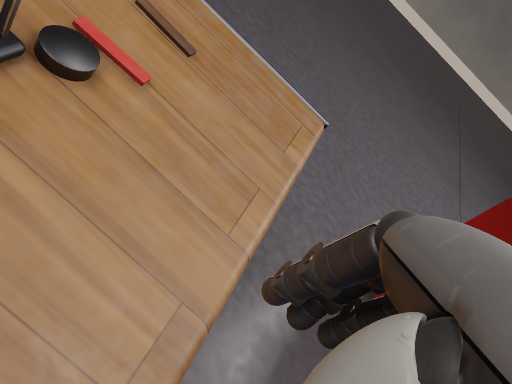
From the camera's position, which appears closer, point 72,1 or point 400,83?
point 72,1

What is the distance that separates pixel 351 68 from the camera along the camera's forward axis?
152.90 inches

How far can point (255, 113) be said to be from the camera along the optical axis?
2.796ft

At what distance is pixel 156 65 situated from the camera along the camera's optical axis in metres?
0.744

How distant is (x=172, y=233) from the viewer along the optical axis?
22.63 inches

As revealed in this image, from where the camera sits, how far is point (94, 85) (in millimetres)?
632

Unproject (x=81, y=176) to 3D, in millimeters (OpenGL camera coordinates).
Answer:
(-201, 18, -537)

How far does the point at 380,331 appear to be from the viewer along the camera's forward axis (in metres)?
0.077

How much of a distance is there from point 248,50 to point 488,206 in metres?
3.801

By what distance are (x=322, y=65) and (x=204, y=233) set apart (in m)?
3.133

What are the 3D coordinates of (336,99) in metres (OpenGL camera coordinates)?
(0.574, 0.659, -3.331)

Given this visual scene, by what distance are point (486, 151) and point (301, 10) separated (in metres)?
2.694

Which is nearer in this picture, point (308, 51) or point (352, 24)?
point (308, 51)

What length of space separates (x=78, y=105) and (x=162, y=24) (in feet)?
0.930

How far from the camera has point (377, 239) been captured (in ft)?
0.390

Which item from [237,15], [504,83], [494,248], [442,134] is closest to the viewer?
[494,248]

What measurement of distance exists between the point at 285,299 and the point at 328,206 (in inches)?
92.08

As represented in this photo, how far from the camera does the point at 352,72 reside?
3.846 m

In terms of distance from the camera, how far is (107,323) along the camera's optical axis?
46.0 centimetres

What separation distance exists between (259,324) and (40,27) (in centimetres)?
134.6

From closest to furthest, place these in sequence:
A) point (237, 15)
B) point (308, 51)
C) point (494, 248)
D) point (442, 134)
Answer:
point (494, 248)
point (237, 15)
point (308, 51)
point (442, 134)

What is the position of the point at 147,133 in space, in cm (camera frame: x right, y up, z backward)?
(-15.0, 8.1, -64.5)

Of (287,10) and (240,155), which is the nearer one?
(240,155)
